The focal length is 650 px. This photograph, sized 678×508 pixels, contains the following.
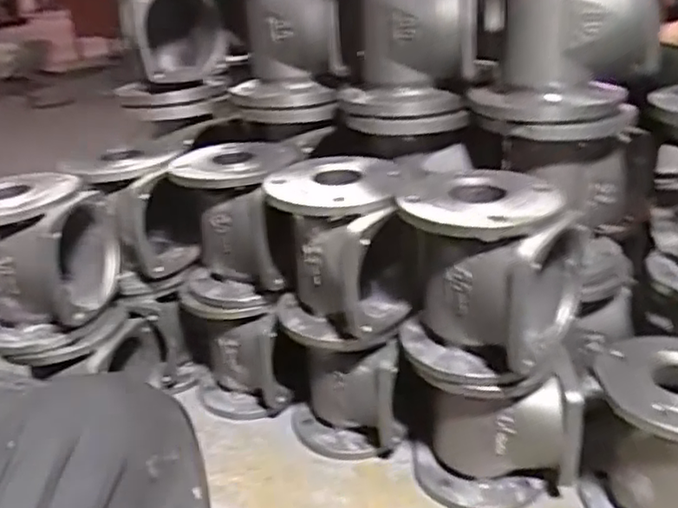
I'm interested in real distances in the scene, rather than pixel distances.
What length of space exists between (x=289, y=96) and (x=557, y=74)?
1.205ft

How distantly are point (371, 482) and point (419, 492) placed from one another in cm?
6.7

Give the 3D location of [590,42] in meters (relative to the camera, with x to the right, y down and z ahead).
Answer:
(0.298, -0.250, 0.766)

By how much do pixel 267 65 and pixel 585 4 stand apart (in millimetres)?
445

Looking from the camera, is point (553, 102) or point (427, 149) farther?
point (427, 149)

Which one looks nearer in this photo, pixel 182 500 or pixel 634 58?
pixel 182 500

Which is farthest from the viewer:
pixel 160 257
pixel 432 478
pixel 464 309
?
pixel 160 257

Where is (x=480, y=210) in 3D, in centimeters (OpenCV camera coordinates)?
(14.4, -4.5, 66.0)

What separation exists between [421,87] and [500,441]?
18.10 inches

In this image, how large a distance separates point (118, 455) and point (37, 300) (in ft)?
1.891

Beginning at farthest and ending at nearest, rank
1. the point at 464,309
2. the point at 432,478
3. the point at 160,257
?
the point at 160,257 → the point at 432,478 → the point at 464,309

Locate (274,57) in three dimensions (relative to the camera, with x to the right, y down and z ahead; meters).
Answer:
(-0.097, -0.296, 0.975)

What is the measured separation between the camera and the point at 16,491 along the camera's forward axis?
31.0cm

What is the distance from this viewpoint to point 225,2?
1003 mm

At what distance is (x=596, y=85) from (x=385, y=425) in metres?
0.517

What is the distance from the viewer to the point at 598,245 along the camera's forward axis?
908 mm

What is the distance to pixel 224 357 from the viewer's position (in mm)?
996

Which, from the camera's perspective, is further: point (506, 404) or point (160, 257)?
point (160, 257)

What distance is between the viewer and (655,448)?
0.703 meters

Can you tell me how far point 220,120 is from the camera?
1.051 meters

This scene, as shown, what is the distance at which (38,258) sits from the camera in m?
0.803

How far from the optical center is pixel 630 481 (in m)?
0.740

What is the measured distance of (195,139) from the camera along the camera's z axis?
1065 millimetres
